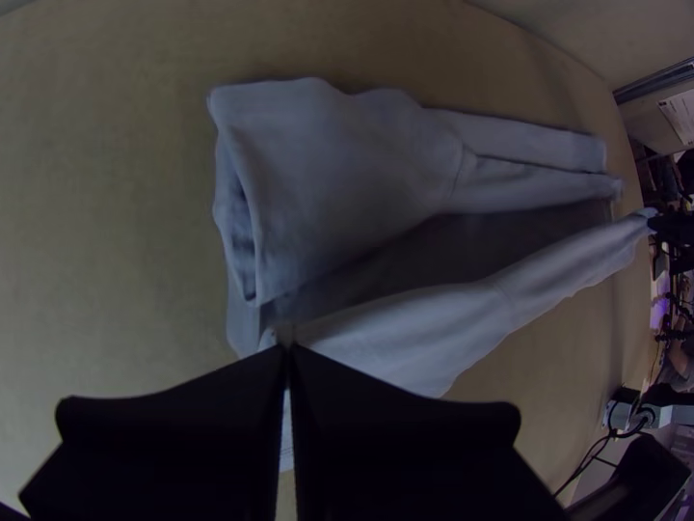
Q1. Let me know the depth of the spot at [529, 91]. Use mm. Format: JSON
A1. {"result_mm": 360}

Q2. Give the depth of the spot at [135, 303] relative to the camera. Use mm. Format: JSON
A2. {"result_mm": 184}

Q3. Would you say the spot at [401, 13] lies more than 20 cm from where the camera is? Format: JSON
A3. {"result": true}

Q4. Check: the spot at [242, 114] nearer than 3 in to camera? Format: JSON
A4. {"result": false}

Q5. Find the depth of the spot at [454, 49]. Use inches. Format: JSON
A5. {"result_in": 12.1}

